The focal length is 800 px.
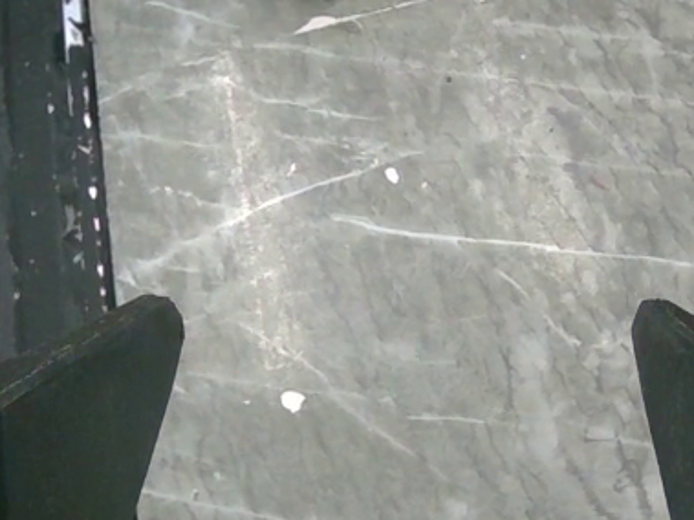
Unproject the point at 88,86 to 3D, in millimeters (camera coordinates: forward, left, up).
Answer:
(401, 126, 86)

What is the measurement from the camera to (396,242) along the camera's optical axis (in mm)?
348

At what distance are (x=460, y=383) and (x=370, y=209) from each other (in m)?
0.086

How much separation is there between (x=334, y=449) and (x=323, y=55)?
18.1 centimetres

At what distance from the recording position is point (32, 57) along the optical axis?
41.2cm

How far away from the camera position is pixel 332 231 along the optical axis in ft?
1.165

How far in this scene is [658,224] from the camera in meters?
0.324

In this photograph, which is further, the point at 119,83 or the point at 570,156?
the point at 119,83

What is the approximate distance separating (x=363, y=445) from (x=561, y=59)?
0.191 meters

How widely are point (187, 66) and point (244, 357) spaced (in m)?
0.147

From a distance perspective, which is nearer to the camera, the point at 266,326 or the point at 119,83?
the point at 266,326

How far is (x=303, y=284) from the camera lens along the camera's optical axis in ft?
1.156

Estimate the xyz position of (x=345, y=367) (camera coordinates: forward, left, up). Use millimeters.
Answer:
(339, 0, -45)

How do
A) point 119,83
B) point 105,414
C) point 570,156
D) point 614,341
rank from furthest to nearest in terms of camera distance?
1. point 119,83
2. point 570,156
3. point 614,341
4. point 105,414

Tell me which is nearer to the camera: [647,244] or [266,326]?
[647,244]

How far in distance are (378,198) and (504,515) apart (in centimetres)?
14.3

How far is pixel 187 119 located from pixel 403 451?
0.607 feet

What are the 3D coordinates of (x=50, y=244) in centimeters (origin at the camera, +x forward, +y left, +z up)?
(38.2, 13.6, 0.8)

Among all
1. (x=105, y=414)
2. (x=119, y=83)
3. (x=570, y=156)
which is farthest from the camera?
(x=119, y=83)

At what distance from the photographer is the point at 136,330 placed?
135 millimetres

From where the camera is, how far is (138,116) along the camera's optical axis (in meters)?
0.392

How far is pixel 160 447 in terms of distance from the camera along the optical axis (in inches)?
13.70

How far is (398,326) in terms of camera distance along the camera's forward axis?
338 millimetres
